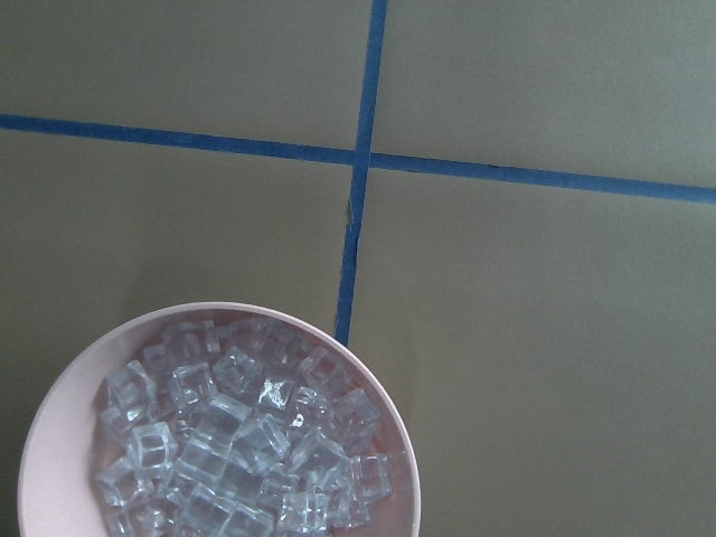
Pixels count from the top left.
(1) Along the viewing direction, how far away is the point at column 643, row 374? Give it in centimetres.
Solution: about 34.8 centimetres
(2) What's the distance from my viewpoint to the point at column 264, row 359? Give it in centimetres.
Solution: about 29.2 centimetres
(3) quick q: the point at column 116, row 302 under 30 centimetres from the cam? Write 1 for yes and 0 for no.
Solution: 0
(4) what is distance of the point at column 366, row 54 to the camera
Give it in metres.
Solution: about 0.351 metres
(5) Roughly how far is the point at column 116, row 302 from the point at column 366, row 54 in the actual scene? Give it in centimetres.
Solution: about 24.1 centimetres
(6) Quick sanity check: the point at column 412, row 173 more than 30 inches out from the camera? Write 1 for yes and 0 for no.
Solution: 0
